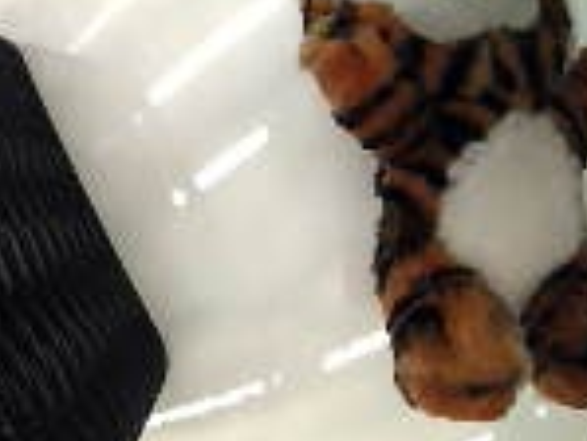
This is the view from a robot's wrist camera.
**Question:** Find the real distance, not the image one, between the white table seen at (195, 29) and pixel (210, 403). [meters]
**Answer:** 0.192 meters

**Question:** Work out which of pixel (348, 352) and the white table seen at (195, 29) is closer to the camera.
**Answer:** the white table seen at (195, 29)

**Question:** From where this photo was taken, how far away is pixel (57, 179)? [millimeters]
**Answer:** 105 millimeters

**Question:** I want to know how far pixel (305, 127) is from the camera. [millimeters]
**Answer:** 125 millimeters

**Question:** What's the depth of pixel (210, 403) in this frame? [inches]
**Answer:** 5.7 inches

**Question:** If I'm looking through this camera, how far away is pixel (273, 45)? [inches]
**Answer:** 4.7 inches

